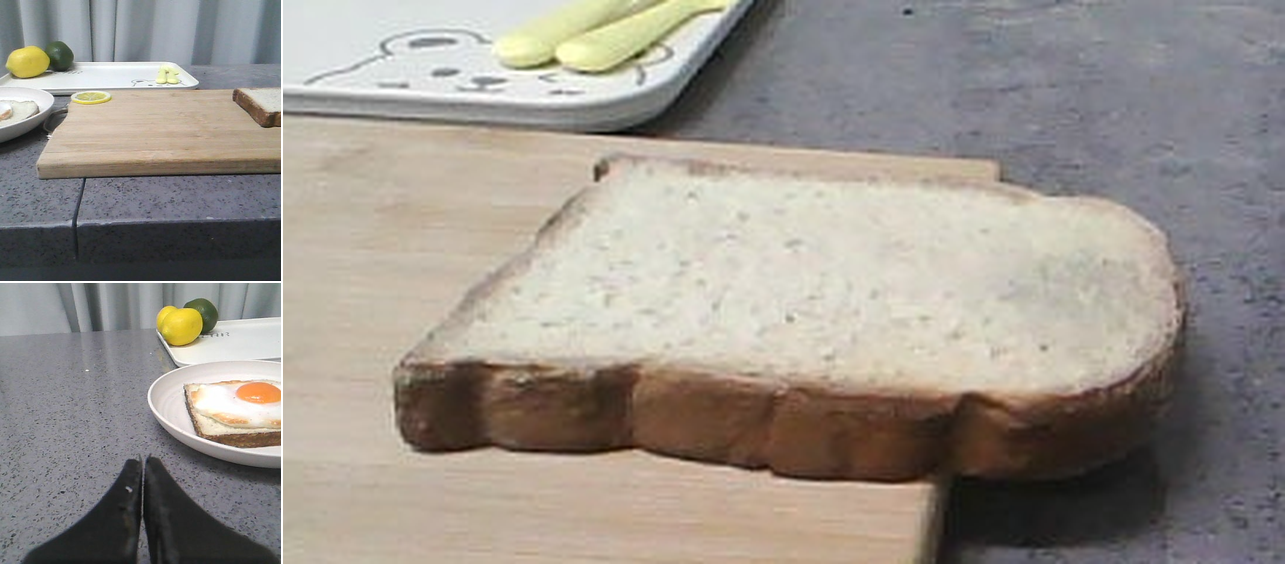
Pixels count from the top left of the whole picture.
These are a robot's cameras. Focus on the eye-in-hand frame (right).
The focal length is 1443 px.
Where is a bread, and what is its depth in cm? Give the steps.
Position in the image: (804, 312)
Edge pixels: (468, 290), (1180, 342)
Span in the image = √((1180 - 468)² + (342 - 290)²) = 714 px
Physical span ≈ 13.9 cm
Depth = focal length · physical span / span in the image = 1443 · 13.9 / 714 = 28.1 cm
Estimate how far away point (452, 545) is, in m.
0.238
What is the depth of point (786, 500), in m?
0.255
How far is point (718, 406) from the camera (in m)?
0.258
